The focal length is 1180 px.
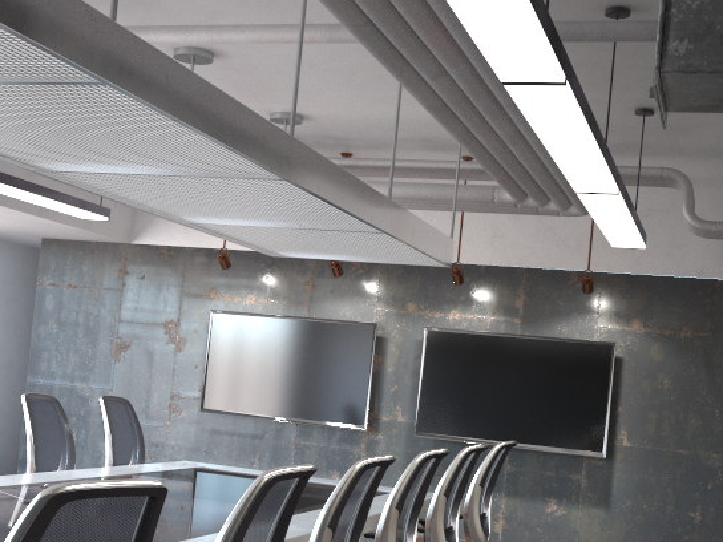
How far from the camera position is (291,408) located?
10534 millimetres

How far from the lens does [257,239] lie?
26.1ft

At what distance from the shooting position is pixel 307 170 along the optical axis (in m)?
5.47

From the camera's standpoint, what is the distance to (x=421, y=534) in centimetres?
1018

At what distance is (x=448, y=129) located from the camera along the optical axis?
248 inches

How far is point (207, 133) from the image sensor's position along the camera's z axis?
442 centimetres

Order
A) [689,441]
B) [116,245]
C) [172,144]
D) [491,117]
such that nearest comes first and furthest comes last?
[172,144] → [491,117] → [689,441] → [116,245]

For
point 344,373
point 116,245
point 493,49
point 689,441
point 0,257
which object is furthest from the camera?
point 0,257

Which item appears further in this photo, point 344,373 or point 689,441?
point 344,373

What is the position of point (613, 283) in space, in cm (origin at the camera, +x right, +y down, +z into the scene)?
(210, 11, 998)

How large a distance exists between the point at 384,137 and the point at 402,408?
249 cm

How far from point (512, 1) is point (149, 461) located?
8.63 m

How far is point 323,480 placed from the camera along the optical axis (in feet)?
25.6

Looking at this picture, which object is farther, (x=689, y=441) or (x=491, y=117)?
(x=689, y=441)

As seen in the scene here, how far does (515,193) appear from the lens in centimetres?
809

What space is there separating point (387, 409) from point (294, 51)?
4.22 meters

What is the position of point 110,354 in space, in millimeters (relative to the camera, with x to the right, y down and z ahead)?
(-2424, 802, 11269)

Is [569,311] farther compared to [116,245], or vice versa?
[116,245]

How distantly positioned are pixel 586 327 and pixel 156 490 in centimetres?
766

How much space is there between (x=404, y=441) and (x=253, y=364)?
156 cm

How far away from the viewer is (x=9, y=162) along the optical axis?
5489 millimetres

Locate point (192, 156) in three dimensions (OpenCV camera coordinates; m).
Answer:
(-0.72, -0.49, 4.99)

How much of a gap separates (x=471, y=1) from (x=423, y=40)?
5.36 ft
